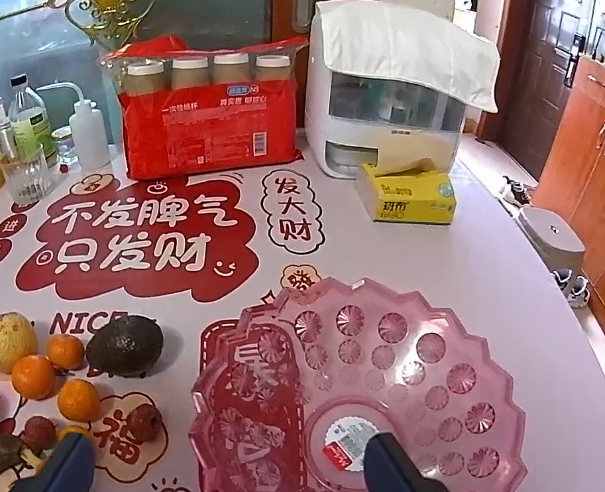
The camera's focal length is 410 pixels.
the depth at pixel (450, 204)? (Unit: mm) 587
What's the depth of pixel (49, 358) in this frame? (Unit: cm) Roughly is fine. 32
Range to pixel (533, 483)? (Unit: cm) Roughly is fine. 31
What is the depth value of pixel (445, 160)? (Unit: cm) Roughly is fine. 60
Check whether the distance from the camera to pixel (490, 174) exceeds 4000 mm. no
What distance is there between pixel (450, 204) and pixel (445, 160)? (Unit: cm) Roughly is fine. 7
